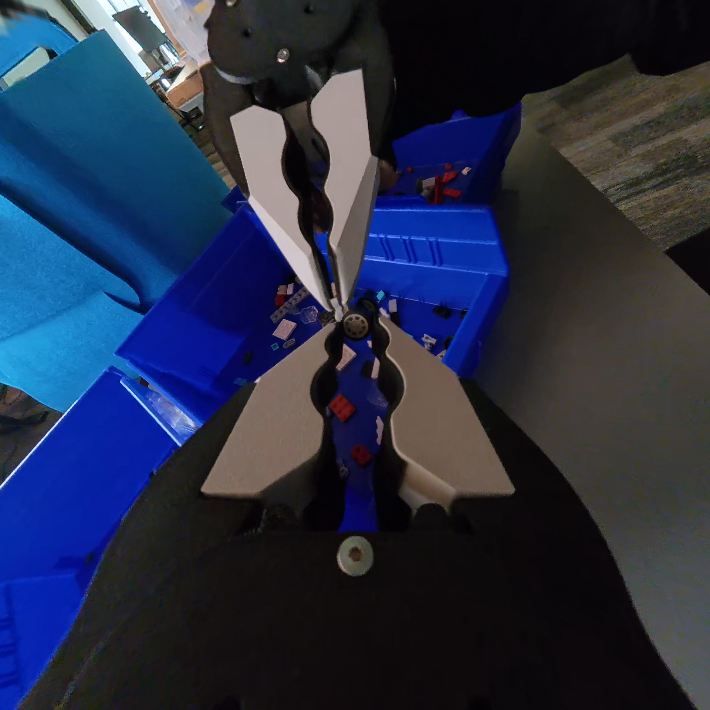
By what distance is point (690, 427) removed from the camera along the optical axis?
17.8cm

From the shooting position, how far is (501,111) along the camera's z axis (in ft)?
0.841

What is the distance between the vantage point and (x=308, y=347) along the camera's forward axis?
11.1 centimetres

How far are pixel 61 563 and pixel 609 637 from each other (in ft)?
1.415

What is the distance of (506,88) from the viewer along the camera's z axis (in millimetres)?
233

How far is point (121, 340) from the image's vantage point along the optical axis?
1.095 feet

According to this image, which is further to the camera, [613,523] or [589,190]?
[589,190]

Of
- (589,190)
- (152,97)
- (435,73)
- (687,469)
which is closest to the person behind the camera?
(687,469)

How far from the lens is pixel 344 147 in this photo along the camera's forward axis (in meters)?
0.131

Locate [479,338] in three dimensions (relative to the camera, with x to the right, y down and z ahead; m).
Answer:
(0.088, -0.012, 0.211)

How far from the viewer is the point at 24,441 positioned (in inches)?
83.41

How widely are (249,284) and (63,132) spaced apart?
19.0 centimetres

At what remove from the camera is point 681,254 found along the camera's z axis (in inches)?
10.66

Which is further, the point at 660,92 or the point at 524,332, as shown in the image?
the point at 660,92

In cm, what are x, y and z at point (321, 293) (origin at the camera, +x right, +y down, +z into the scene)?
(-1.5, -2.8, 13.8)

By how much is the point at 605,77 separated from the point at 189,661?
8.418 ft

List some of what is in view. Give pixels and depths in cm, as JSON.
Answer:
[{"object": "open blue bin", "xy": [422, 265], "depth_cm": 25.7}, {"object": "little wheel", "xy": [357, 325], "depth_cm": 13.1}]

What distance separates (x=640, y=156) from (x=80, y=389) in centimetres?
195.3
